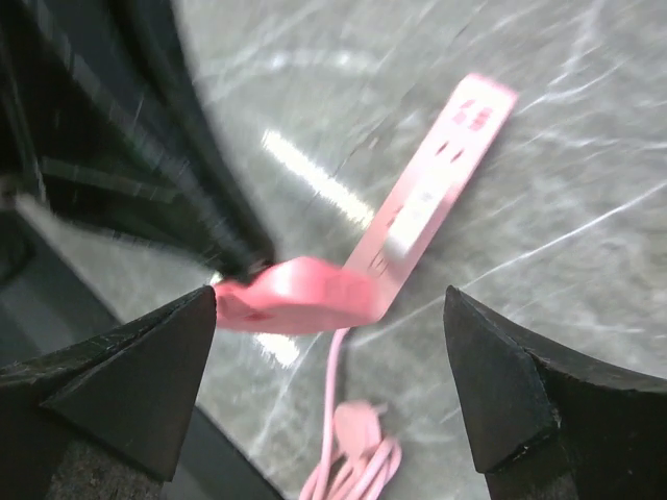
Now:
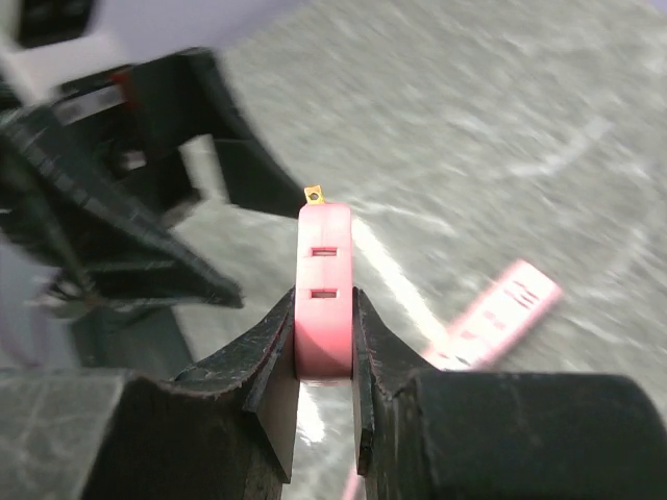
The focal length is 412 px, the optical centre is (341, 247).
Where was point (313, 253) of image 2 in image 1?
moved
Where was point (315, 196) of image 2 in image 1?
moved
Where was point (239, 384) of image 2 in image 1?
on the gripper
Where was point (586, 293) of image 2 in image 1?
[541, 101]
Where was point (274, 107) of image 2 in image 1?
out of view
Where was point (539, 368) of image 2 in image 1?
[506, 197]
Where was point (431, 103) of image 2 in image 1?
out of view
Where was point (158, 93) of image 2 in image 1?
out of view
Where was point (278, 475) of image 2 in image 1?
on the gripper
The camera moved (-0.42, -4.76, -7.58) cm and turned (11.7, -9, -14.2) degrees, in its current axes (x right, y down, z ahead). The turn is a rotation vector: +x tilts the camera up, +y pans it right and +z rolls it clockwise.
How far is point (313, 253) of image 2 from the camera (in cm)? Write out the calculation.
Match in image 1: it moved, so can't triangulate
Depth ≈ 12.7 cm
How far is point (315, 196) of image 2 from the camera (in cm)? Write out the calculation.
Match in image 1: it moved, so can't triangulate
Depth ≈ 13.9 cm
